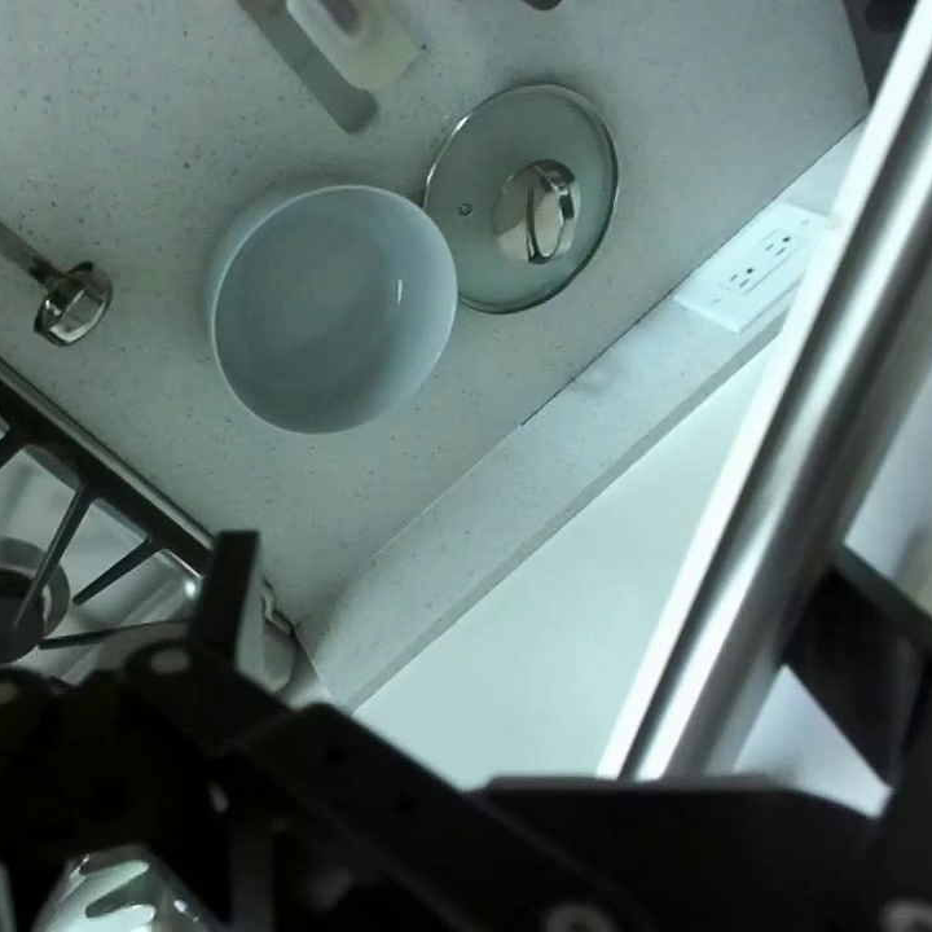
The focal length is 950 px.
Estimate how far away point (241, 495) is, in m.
0.750
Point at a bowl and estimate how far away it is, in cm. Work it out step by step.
Location: (330, 282)
Opposite edges: (331, 185), (331, 431)
Size in pixels = 431 - 185 = 246 px
Real size ≈ 17.0 cm
Distance = focal length * real size / size in pixels = 950 * 17.0 / 246 = 65.7 cm
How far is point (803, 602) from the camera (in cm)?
14.6
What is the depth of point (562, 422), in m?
0.804
